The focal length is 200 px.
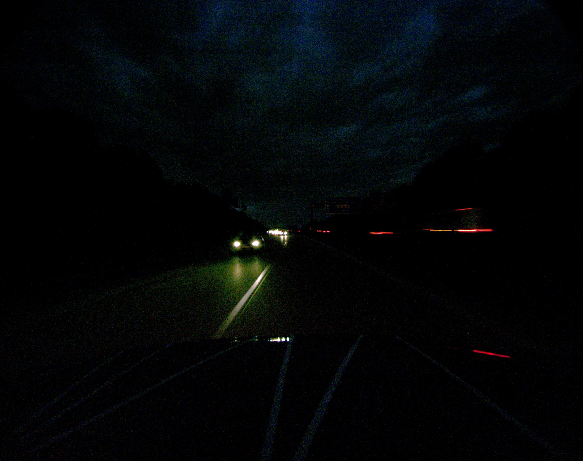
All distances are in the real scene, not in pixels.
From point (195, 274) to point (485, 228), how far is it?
32590 millimetres

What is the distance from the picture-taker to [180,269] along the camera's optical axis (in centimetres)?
994

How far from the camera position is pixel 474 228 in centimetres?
2590

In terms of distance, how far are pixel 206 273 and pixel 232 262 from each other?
122 inches

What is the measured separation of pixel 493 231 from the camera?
25.7 meters

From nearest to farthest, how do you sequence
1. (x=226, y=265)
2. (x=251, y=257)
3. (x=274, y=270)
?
(x=274, y=270), (x=226, y=265), (x=251, y=257)

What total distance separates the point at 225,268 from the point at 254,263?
164cm

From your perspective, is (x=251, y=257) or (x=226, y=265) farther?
(x=251, y=257)

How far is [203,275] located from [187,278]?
1.94 ft

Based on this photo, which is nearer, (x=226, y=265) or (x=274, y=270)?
(x=274, y=270)

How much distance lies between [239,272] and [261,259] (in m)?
3.65

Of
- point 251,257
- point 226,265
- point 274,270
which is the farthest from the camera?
point 251,257

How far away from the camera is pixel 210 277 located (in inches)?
304

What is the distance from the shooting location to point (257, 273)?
26.5ft

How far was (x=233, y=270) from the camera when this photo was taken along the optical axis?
29.2 feet

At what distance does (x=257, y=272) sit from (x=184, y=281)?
2.67m

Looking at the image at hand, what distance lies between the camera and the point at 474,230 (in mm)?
25815

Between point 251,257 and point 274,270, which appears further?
point 251,257

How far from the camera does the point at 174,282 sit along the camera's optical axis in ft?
23.6

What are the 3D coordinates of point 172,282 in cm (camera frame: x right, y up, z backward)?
(-420, -174, -716)

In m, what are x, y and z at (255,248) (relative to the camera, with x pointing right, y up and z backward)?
(-2.71, -1.11, -14.82)

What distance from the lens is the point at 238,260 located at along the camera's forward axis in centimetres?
1206

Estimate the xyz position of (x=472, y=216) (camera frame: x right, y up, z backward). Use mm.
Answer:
(22941, 2112, -26109)
